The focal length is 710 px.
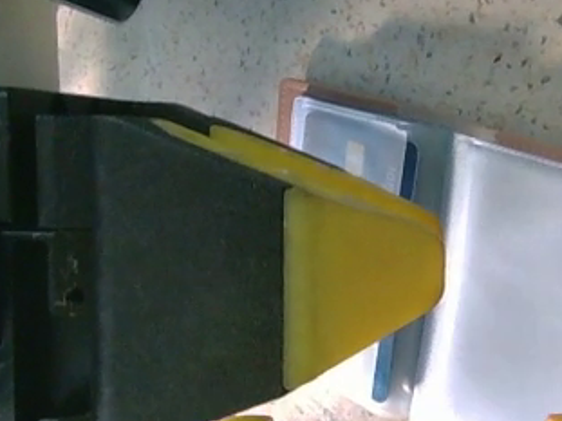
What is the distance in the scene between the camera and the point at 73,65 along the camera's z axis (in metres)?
0.432

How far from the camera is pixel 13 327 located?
0.138 meters

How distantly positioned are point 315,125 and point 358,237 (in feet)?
0.384

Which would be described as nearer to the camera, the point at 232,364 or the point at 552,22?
the point at 232,364

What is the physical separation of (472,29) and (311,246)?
11.0cm

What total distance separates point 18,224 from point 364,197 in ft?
0.212

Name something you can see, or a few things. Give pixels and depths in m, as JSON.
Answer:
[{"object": "blue card", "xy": [409, 170], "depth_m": 0.207}, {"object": "open wallet", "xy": [550, 291], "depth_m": 0.174}]

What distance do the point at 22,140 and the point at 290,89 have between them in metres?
0.138

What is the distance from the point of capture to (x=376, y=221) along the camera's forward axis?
0.431ft

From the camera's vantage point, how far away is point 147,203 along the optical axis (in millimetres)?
124

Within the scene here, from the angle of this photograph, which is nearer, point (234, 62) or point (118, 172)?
point (118, 172)

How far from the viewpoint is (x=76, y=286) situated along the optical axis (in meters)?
0.134

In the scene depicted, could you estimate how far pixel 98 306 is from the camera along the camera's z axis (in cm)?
12.8

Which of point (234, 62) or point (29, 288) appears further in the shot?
point (234, 62)

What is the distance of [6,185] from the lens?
0.440 feet

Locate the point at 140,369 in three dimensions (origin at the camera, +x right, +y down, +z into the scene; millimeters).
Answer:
(-23, 27, 126)

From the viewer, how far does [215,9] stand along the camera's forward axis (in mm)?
307

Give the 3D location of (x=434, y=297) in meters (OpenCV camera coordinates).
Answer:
(0.031, 0.018, 0.142)
